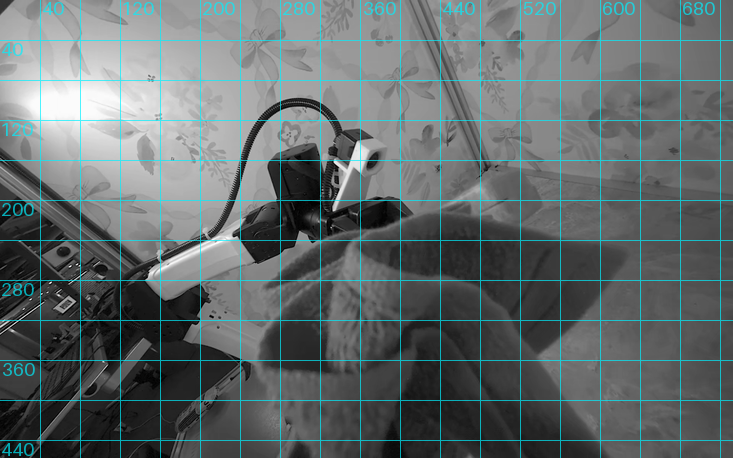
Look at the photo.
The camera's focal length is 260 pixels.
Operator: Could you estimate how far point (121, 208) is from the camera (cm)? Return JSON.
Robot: {"value_cm": 64.7}
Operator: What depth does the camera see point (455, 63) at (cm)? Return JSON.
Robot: {"value_cm": 72.9}
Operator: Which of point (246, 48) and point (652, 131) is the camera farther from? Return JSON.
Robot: {"value": "point (246, 48)"}
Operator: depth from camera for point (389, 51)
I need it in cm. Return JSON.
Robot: {"value_cm": 71.2}
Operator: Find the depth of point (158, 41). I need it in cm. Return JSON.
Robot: {"value_cm": 55.8}
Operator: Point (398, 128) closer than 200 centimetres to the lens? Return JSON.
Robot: {"value": true}
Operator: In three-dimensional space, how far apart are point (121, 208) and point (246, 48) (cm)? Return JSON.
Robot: {"value_cm": 48.6}
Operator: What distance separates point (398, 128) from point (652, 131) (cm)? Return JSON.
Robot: {"value_cm": 52.4}
